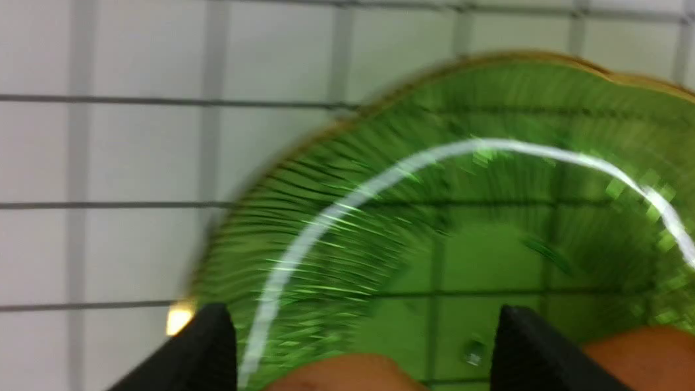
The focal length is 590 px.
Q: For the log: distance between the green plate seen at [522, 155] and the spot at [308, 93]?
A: roughly 88mm
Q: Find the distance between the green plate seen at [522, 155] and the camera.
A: roughly 235mm
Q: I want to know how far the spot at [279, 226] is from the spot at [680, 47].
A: roughly 183mm
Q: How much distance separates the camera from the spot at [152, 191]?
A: roughly 231mm
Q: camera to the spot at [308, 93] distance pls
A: roughly 234mm
